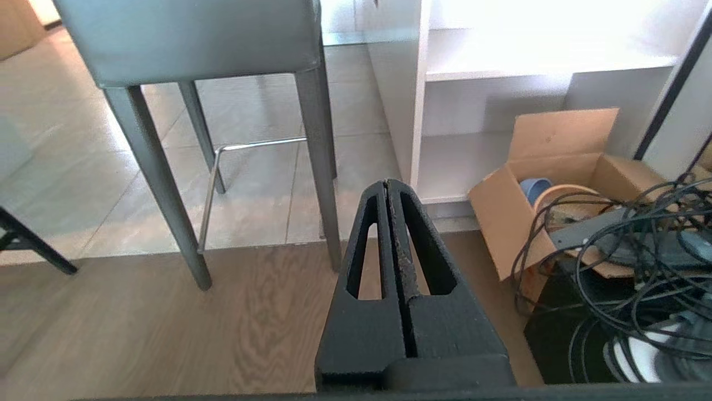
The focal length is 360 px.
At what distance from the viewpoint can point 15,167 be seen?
1409 millimetres

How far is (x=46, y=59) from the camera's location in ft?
8.130

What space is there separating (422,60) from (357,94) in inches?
43.69

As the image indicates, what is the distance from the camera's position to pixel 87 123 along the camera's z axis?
1701mm

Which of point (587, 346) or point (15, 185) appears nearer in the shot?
point (587, 346)

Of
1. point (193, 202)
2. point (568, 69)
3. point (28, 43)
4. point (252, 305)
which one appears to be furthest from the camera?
point (28, 43)

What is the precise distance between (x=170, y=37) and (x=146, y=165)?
0.865ft

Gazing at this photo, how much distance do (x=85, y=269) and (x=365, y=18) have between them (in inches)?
72.03

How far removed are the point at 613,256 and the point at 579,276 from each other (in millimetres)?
60

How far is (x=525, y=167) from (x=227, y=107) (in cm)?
143.8

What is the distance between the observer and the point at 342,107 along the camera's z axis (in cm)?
171.0

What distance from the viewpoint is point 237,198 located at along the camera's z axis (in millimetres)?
1220

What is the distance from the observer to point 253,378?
75.4cm

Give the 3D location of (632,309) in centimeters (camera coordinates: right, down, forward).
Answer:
(37.5, 14.5, 49.1)

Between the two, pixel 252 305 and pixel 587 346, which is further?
pixel 252 305

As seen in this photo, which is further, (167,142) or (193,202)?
(167,142)

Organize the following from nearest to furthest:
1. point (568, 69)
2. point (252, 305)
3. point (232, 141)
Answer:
point (568, 69)
point (252, 305)
point (232, 141)

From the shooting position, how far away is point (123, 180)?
1327 millimetres

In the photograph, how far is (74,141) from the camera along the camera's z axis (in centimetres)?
157.2

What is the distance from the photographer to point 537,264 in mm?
735

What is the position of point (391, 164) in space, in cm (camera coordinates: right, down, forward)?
(11.5, -14.6, 132.8)

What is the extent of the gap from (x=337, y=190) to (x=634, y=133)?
85.2 centimetres

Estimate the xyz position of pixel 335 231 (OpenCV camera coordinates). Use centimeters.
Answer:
(-6.1, 6.6, 86.5)
